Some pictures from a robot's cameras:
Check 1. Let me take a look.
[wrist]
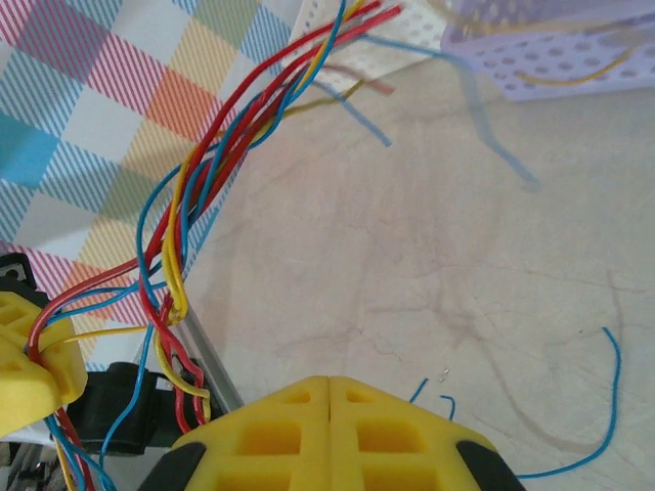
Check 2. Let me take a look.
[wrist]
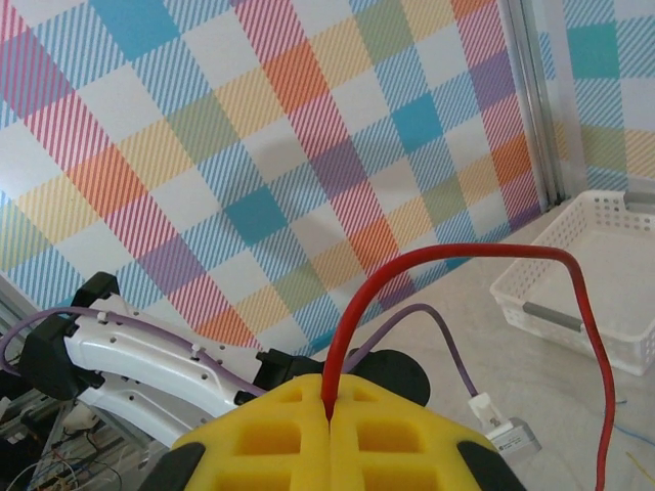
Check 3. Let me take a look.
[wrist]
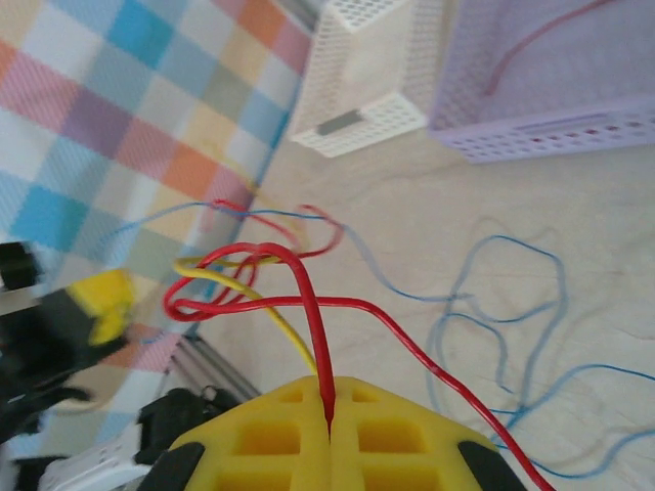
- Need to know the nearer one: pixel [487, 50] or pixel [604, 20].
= pixel [604, 20]
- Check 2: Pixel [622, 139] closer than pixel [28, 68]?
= Nope
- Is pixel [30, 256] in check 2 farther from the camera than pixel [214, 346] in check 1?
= Yep
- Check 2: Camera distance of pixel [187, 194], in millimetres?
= 679
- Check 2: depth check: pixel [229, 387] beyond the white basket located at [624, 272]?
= Nope
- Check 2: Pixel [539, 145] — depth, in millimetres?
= 846
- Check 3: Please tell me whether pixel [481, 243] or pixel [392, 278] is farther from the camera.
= pixel [392, 278]
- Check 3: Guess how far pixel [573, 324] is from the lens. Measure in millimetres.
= 332
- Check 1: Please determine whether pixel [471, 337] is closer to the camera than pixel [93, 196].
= Yep
